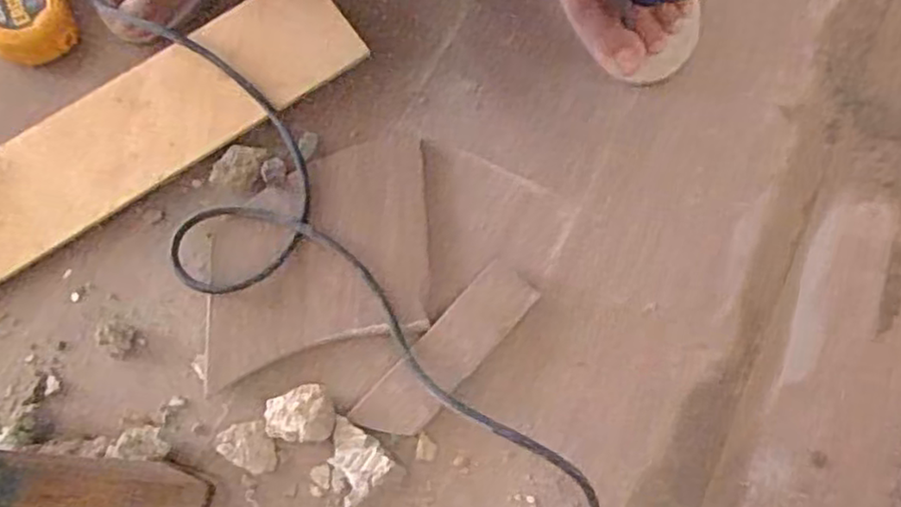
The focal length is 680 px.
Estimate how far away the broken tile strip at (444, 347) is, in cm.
45.7
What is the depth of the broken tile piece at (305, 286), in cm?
47.9
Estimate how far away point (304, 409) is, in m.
0.427
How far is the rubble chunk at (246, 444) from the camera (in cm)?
43.2
